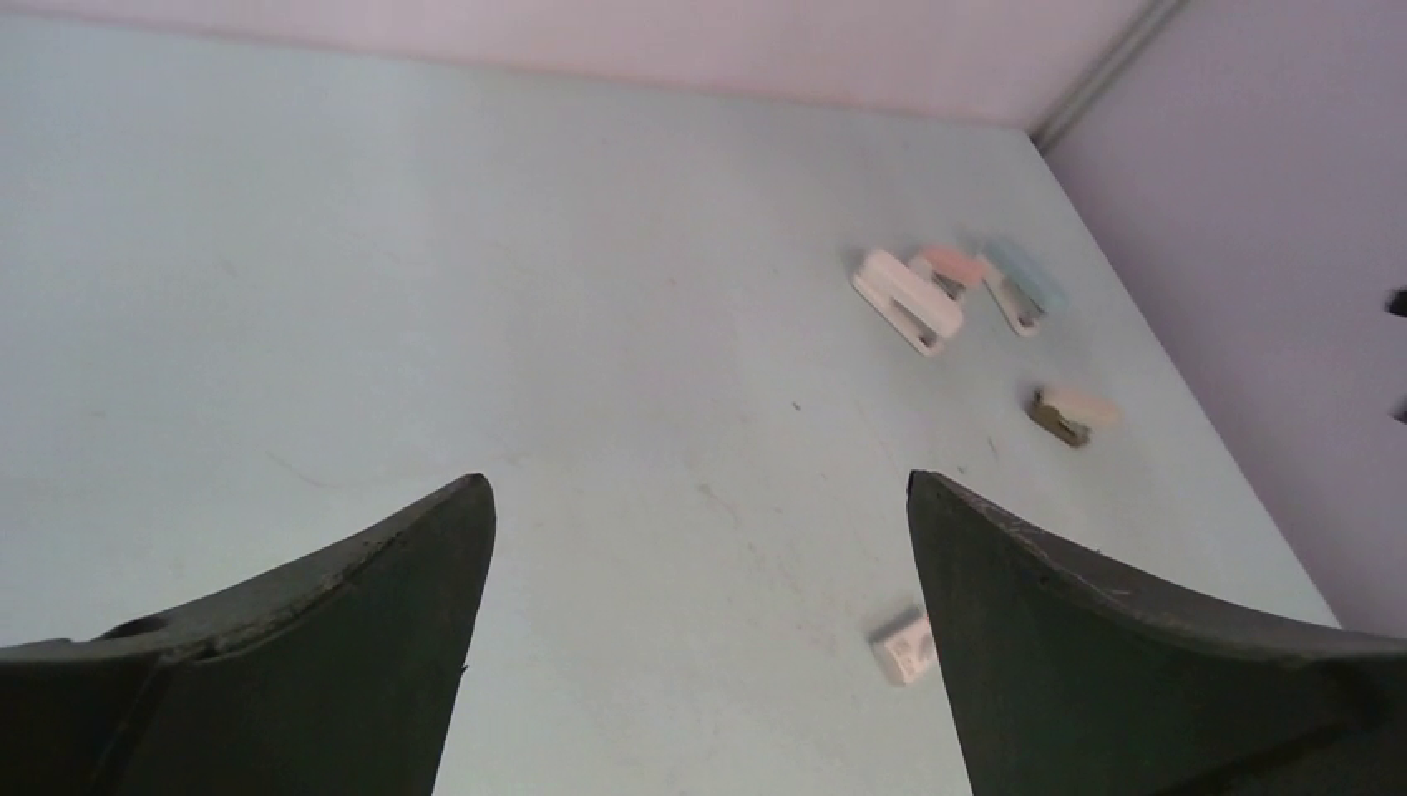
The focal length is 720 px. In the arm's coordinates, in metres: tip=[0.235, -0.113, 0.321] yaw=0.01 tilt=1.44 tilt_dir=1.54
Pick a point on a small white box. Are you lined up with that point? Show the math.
Small white box: at (906, 650)
Going straight down, the gripper lands at: (531, 709)
Error right in the image ≈ 0.247 m
Error up in the image ≈ 0.048 m
Image right, in the arm's axes = (cos(yaw), sin(yaw)) = (cos(0.01), sin(0.01)) = (1.000, 0.010)
Image up, in the arm's axes = (-sin(yaw), cos(yaw)) = (-0.010, 1.000)
Move = error right · image right + error up · image up = 0.247 · (1.000, 0.010) + 0.048 · (-0.010, 1.000) = (0.247, 0.050) m
Goal = tip + move = (0.235, -0.113) + (0.247, 0.050) = (0.482, -0.063) m
Distance to move = √(0.247² + 0.050²) = 0.252 m
Lined up (within 0.02 m)? 0.252 ≥ 0.02, so no
